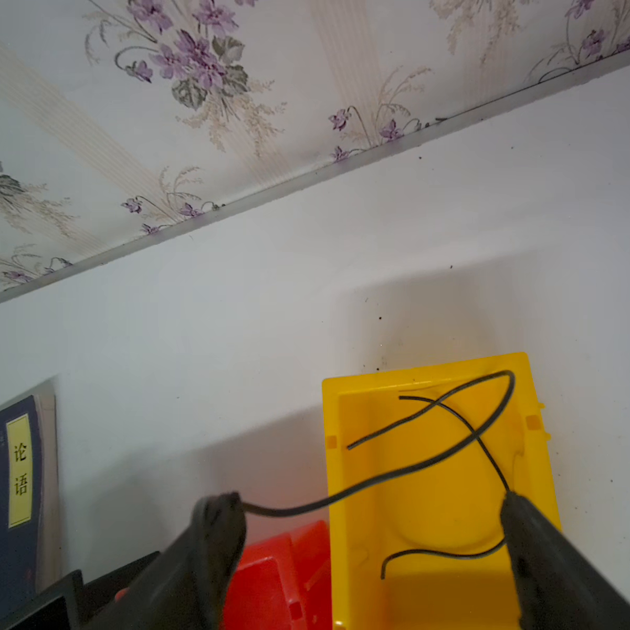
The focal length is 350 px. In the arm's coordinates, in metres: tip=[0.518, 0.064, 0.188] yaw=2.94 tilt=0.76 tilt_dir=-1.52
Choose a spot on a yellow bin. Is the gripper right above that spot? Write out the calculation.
Yellow bin: pixel (436, 508)
Where the gripper would land: (421, 452)
Gap right in the image ≈ 0.009 m
Gap up in the image ≈ -0.036 m
Image right, in the arm's axes = (cos(yaw), sin(yaw)) = (cos(2.94), sin(2.94)) = (-0.980, 0.200)
Image up, in the arm's axes = (-sin(yaw), cos(yaw)) = (-0.200, -0.980)
Move = gap right * image right + gap up * image up = 0.009 * (-0.980, 0.200) + (-0.036) * (-0.200, -0.980) = (-0.002, 0.037) m
Goal = tip + move = (0.518, 0.064) + (-0.002, 0.037) = (0.516, 0.101) m
Distance to move = sqrt((-0.002)^2 + 0.037^2) = 0.037 m
Lined up (within 0.02 m)? 0.037 >= 0.02, so no
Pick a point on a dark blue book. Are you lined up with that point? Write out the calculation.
Dark blue book: pixel (1, 513)
Where the gripper would land: (421, 452)
Gap right in the image ≈ -0.390 m
Gap up in the image ≈ -0.059 m
Image right, in the arm's axes = (cos(yaw), sin(yaw)) = (cos(2.94), sin(2.94)) = (-0.980, 0.200)
Image up, in the arm's axes = (-sin(yaw), cos(yaw)) = (-0.200, -0.980)
Move = gap right * image right + gap up * image up = -0.390 * (-0.980, 0.200) + (-0.059) * (-0.200, -0.980) = (0.394, -0.020) m
Goal = tip + move = (0.518, 0.064) + (0.394, -0.020) = (0.912, 0.044) m
Distance to move = sqrt(0.394^2 + (-0.020)^2) = 0.395 m
Lined up (within 0.02 m)? 0.395 >= 0.02, so no
